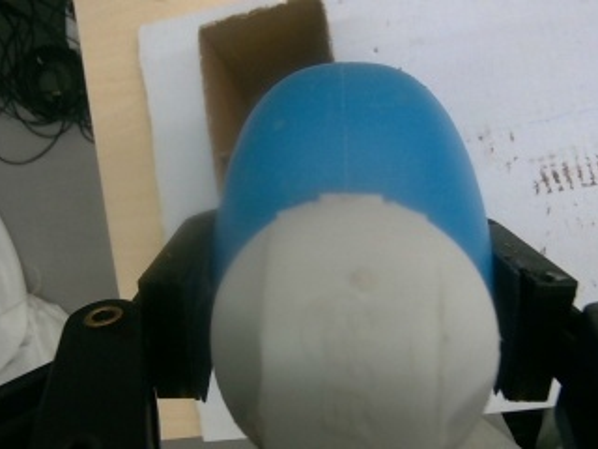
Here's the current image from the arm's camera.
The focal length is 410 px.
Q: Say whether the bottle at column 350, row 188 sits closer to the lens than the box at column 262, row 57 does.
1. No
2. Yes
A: 2
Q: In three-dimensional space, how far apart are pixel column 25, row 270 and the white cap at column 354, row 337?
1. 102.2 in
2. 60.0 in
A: 2
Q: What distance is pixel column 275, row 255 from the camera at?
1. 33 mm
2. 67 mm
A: 2
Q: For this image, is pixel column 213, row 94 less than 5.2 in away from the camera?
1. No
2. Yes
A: 1
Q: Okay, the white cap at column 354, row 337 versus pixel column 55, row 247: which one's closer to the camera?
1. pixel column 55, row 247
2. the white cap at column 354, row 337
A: 2
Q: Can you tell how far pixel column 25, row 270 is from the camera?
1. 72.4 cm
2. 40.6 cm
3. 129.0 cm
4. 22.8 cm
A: 3
